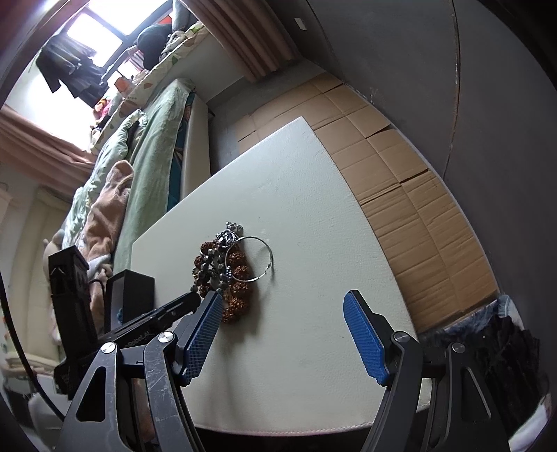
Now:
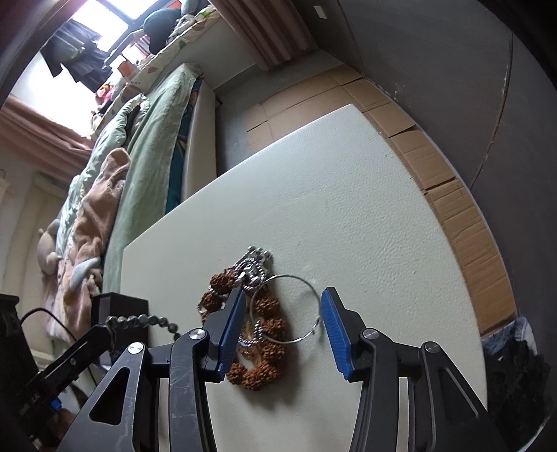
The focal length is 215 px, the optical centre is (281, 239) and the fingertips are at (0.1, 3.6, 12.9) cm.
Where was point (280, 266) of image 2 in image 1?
[247, 233]
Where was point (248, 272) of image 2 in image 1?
[225, 237]
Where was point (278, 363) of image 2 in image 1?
[244, 297]
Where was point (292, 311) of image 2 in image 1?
[254, 261]
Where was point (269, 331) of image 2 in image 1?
[237, 273]
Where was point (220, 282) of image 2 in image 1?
[207, 247]
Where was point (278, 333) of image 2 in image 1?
[243, 275]
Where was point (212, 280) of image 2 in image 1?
[202, 247]
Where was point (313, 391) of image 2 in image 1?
[271, 323]
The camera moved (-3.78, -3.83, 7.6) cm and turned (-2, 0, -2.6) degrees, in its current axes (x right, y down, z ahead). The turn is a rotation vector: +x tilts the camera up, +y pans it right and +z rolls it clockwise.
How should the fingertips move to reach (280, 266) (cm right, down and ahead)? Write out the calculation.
Match in image 1: (247, 233)
Lens distortion: small
Corrected for the turn = (247, 233) rotated by (2, 0, 2.6) degrees = (247, 224)
Parallax in y = 224 - 266 = -42 px
Pixels from centre = 224 - 239 = -15 px
Depth = (focal length × move down - pixels from centre × move ahead) / parallax = (215 × (-3.83) - (-15) × 7.6) / (-42) = (-823.45 - (-114)) / (-42) = -709.45 / (-42) = 16.9 cm
Right of the camera = (x - centre x) × depth / focal length = (280 - 281) × 16.9 / 215 = -0.1 cm
Down from the camera = (y - centre y) × depth / focal length = (266 - 239) × 16.9 / 215 = 2.1 cm
From the fingertips = (right, down, depth) - fingertips = (-0.1, 2.1, 16.9) - (0.1, 3.6, 12.9) = (-0.2, -1.5, 4.0) cm
Would the fingertips close on that exact spot? no
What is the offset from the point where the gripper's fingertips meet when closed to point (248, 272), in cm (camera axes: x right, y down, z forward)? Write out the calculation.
Match in image 1: (225, 237)
Lens distortion: small
Corrected for the turn = (225, 237) rotated by (2, 0, 2.6) degrees = (225, 227)
Parallax in y = 227 - 272 = -45 px
Pixels from centre = 227 - 239 = -12 px
Depth = (focal length × move down - pixels from centre × move ahead) / parallax = (215 × (-3.83) - (-12) × 7.6) / (-45) = (-823.45 - (-91.2)) / (-45) = -732.25 / (-45) = 16.3 cm
Right of the camera = (x - centre x) × depth / focal length = (248 - 281) × 16.3 / 215 = -2.5 cm
Down from the camera = (y - centre y) × depth / focal length = (272 - 239) × 16.3 / 215 = 2.5 cm
From the fingertips = (right, down, depth) - fingertips = (-2.5, 2.5, 16.3) - (0.1, 3.6, 12.9) = (-2.6, -1.1, 3.4) cm
Would the fingertips close on that exact spot? no
